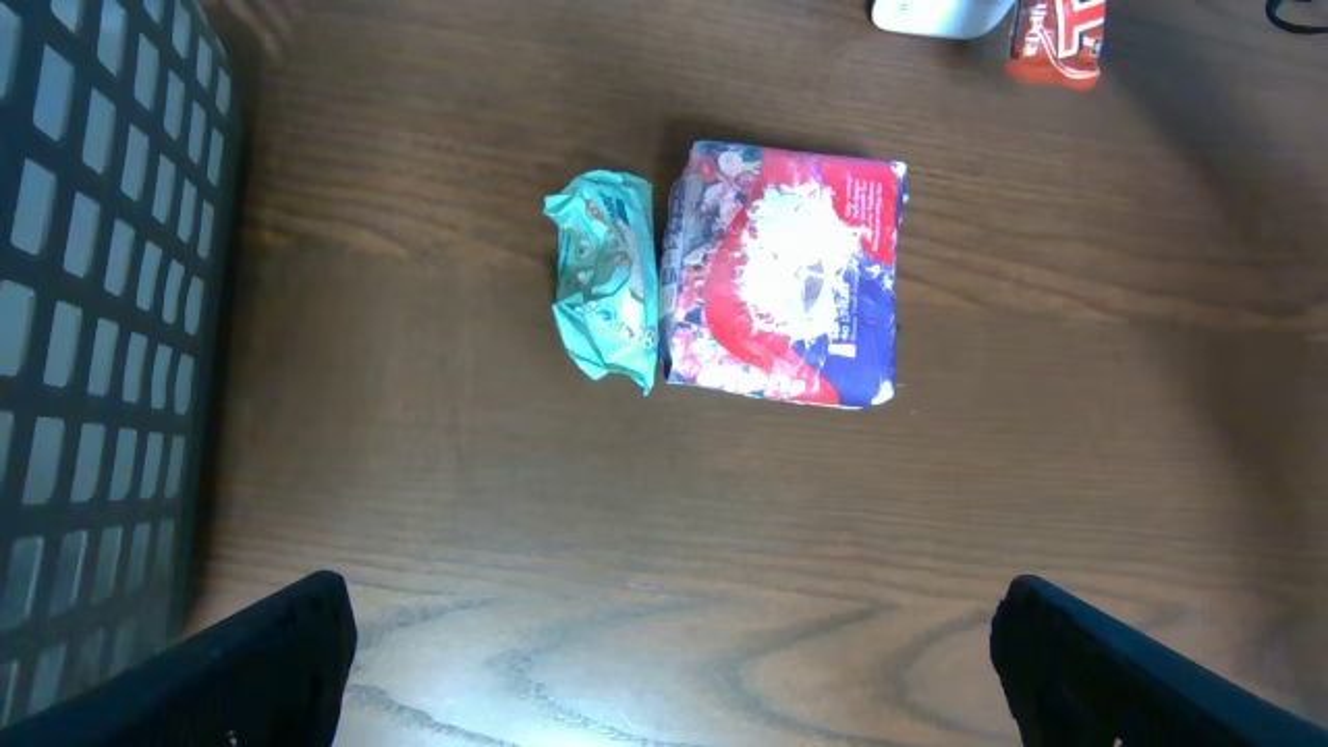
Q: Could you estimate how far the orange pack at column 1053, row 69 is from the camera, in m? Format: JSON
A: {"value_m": 0.387}
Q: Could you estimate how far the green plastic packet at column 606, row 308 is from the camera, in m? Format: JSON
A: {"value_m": 0.346}
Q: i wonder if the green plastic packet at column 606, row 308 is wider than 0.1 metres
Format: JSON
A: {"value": false}
